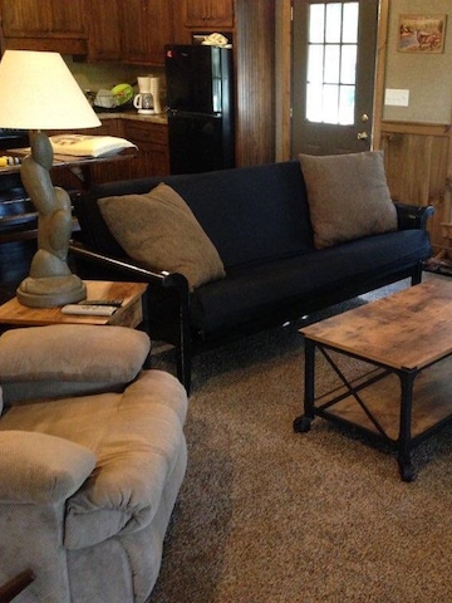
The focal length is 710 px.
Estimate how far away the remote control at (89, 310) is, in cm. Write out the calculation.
Edges: (61, 309), (116, 311)
Actual span parallel to the image plane ≈ 20.1 cm
Apparent span = sqrt((116 - 61)^2 + (311 - 309)^2) = 55 px
Depth = focal length * actual span / apparent span = 710 * 20.1 / 55 = 259.5 cm
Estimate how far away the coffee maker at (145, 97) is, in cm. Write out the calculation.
Edges: (147, 76), (147, 114)
Actual span parallel to the image plane ≈ 35.3 cm
Apparent span = 114 - 76 = 38 px
Depth = focal length * actual span / apparent span = 710 * 35.3 / 38 = 659.6 cm
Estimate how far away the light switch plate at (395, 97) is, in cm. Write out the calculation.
Edges: (384, 97), (409, 97)
Actual span parallel to the image plane ≈ 18.2 cm
Apparent span = 409 - 384 = 25 px
Depth = focal length * actual span / apparent span = 710 * 18.2 / 25 = 516.9 cm
